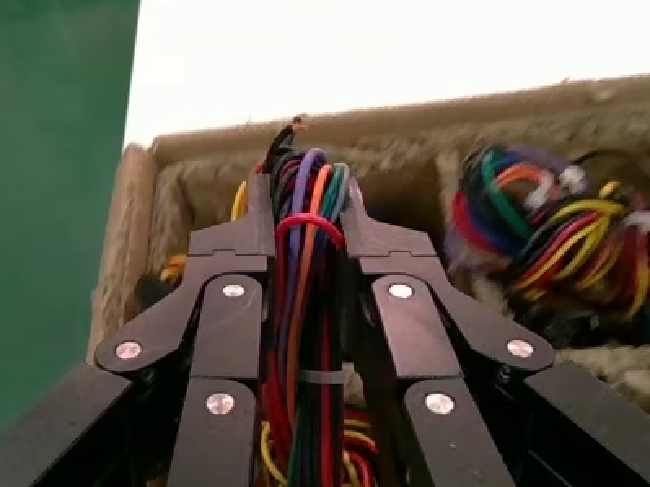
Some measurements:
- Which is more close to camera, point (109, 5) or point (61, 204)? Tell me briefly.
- Between point (109, 5) and point (61, 204), the lens is nearest to point (61, 204).
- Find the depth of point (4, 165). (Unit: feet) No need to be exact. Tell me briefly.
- Along the camera's viewing axis, point (4, 165) is 5 feet out.
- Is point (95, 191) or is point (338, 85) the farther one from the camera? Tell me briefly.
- Of point (95, 191) and point (338, 85), the camera is farther from point (95, 191).
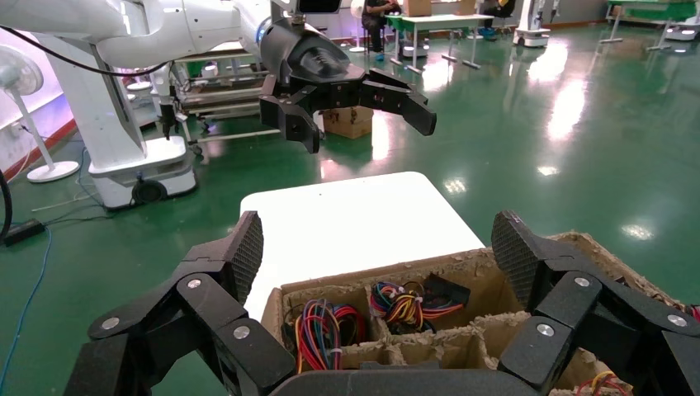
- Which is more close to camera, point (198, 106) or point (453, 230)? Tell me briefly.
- Between point (198, 106) and point (453, 230), the lens is nearest to point (453, 230).
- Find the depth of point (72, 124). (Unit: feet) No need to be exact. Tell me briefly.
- Along the camera's viewing axis, point (72, 124) is 12 feet out.
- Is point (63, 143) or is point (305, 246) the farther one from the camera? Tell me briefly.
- Of point (63, 143) and point (305, 246), the camera is farther from point (63, 143).
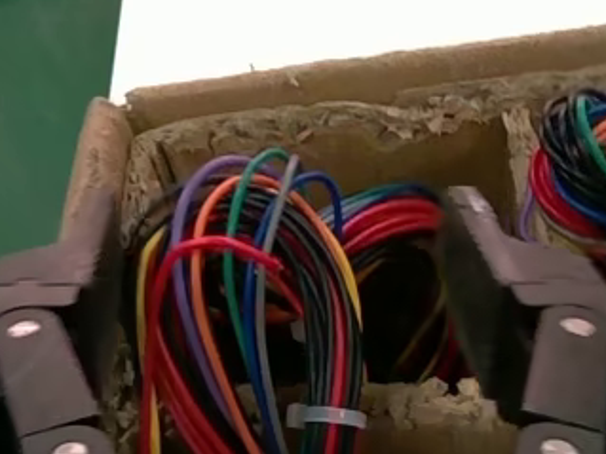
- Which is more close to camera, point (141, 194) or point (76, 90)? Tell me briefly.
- Between point (141, 194) and point (76, 90), the lens is nearest to point (141, 194).
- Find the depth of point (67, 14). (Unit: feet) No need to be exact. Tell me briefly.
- Along the camera's viewing axis, point (67, 14) is 7 feet out.
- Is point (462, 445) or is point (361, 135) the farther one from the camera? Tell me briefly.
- Of point (462, 445) and point (361, 135), the camera is farther from point (361, 135).
